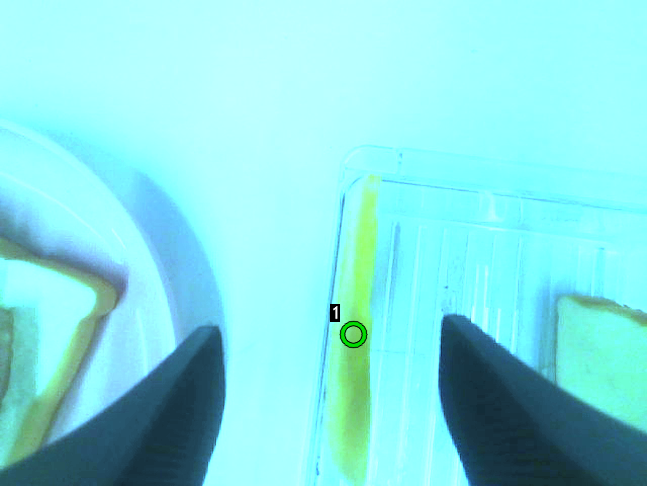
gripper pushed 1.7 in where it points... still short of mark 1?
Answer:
no
